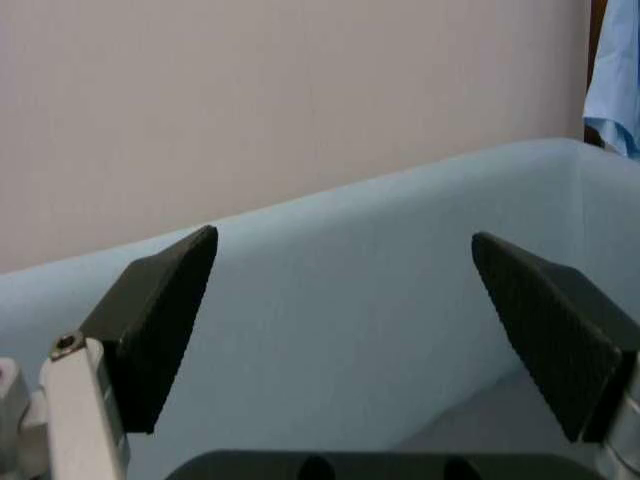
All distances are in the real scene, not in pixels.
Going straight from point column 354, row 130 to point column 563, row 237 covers 0.523 m.
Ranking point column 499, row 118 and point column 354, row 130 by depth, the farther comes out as point column 499, row 118.
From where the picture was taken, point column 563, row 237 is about 0.746 m away.
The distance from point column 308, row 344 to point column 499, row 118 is 0.669 m.
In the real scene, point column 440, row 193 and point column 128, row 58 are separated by 0.575 m, point to point.
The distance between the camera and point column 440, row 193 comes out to 0.626 m.
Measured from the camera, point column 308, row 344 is 0.561 m away.
